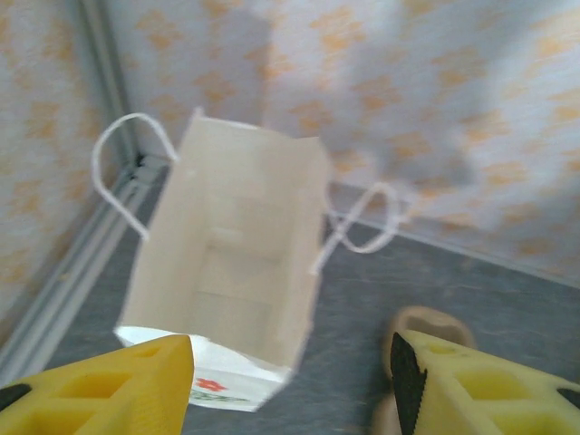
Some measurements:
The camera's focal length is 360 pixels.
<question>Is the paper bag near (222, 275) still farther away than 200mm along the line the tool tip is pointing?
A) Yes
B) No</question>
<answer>A</answer>
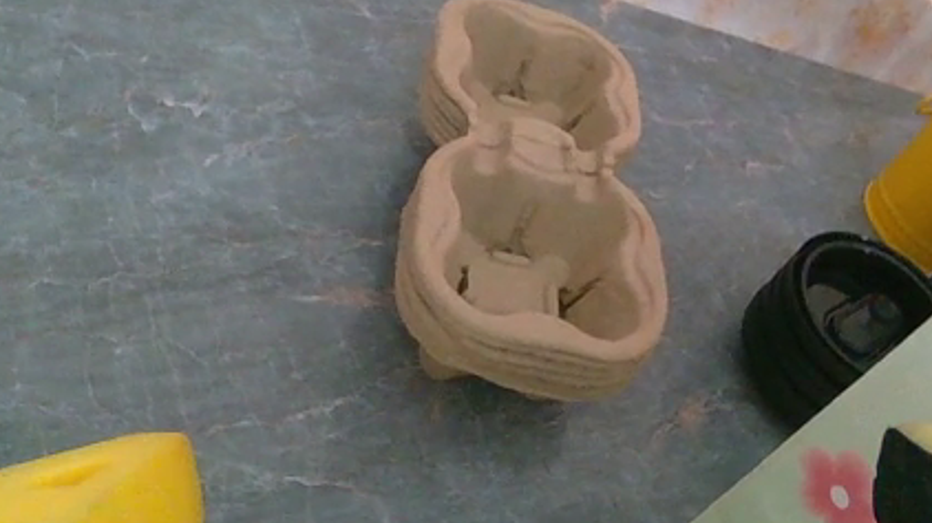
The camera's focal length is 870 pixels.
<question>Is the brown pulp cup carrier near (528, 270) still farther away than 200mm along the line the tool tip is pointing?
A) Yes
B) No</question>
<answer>A</answer>
